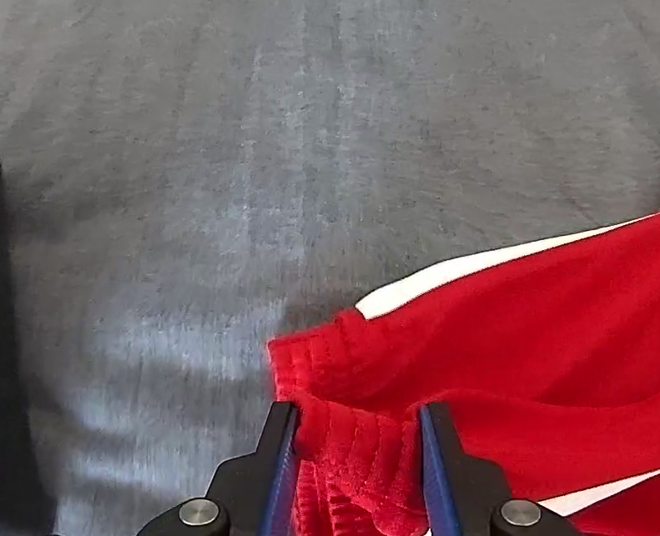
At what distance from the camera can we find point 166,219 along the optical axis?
0.203m

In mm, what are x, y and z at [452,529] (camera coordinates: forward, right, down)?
(71, 19, 41)

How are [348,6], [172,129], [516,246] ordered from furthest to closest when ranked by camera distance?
[348,6] > [172,129] > [516,246]

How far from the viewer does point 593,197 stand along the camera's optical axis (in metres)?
0.223

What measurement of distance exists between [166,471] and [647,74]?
0.337 meters

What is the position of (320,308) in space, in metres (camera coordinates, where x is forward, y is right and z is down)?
(0.194, -0.004, 0.015)

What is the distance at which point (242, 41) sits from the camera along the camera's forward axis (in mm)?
240

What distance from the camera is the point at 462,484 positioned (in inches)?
3.17

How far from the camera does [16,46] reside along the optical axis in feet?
0.770

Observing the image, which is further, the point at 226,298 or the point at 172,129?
the point at 172,129

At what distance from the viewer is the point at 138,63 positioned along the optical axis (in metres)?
0.231

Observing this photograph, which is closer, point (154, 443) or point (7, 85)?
point (154, 443)

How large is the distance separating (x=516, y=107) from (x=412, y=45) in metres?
0.062

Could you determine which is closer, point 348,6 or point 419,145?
point 419,145

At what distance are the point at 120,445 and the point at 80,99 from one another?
162 millimetres

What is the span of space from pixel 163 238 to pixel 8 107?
124 mm

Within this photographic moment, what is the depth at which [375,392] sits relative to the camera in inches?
6.32

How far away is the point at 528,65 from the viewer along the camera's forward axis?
0.250 m

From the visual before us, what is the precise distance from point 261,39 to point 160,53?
52 mm

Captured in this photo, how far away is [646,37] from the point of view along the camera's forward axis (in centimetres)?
27.8

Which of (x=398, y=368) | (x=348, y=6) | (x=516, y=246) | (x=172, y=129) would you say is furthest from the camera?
(x=348, y=6)

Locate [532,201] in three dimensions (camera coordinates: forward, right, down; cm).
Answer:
(21.9, 9.1, -3.1)

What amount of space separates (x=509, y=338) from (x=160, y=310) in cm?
13.1
